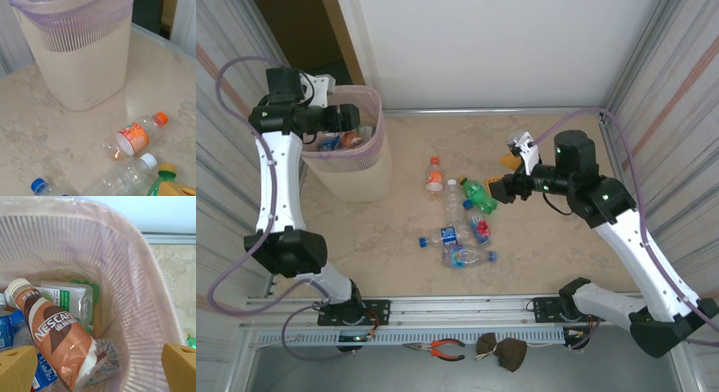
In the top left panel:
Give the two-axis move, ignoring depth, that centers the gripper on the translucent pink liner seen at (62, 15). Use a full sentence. The alignment correction needed for the translucent pink liner seen at (62, 15) in the gripper's frame is 2.0 cm to the left and 5.3 cm up.
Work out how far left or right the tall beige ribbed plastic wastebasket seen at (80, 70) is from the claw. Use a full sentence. The side-to-side move that centers the gripper on the tall beige ribbed plastic wastebasket seen at (80, 70) is 1.6 cm to the right.
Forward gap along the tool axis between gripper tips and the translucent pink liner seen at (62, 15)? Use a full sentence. The remaining forward travel before the fingers are even with the translucent pink liner seen at (62, 15) is 33.8 cm.
